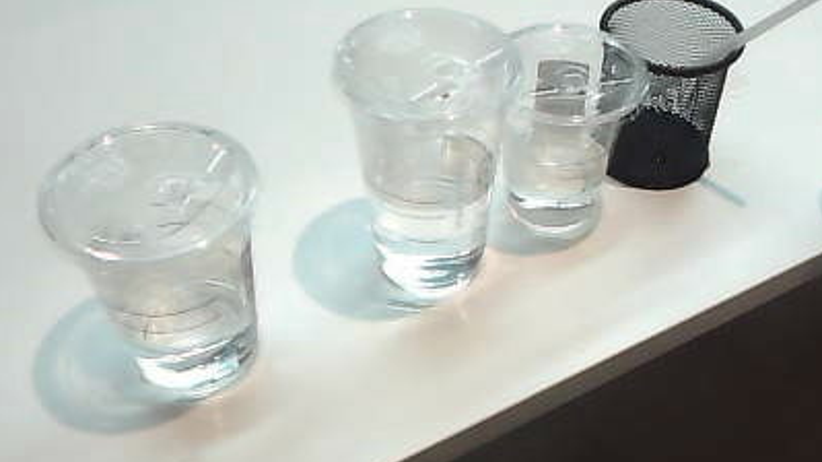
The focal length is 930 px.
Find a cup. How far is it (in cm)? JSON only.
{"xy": [149, 205], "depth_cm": 42.9}
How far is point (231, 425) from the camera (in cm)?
49.2
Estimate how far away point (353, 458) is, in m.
0.48
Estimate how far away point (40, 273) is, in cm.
55.7
